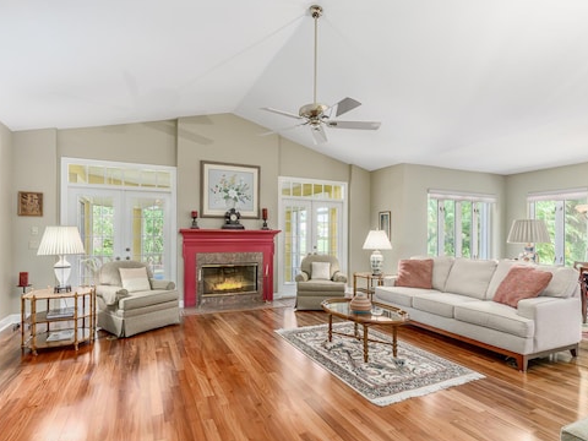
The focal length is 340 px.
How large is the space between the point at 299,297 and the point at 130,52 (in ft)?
12.7

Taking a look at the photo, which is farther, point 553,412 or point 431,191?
point 431,191

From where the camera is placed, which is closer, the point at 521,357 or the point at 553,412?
the point at 553,412

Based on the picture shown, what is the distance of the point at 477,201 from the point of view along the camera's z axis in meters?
7.48

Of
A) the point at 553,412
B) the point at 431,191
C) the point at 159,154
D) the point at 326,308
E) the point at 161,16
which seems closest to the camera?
the point at 553,412

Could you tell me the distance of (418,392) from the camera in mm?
2621

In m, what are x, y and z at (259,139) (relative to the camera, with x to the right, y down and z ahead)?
(-0.64, -1.47, 6.20)

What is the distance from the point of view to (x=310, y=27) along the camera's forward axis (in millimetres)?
3530

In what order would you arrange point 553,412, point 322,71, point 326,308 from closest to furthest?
1. point 553,412
2. point 326,308
3. point 322,71

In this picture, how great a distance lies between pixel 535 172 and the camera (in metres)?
7.25

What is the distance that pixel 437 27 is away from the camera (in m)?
3.22

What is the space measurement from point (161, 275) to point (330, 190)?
143 inches

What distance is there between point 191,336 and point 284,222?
10.1 feet

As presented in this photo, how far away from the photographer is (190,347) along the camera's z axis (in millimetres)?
3595

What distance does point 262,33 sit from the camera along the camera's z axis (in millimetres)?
3548

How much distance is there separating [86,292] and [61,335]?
1.88 ft

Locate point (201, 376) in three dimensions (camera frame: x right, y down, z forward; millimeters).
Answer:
(-797, 1341, 2862)

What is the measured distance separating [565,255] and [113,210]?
8.31m

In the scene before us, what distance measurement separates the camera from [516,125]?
483cm

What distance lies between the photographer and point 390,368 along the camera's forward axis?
10.0 ft

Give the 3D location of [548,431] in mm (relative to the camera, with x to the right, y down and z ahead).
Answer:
(1584, 1323, 2150)

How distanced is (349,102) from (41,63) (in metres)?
2.82

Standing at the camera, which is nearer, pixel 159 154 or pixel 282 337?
pixel 282 337
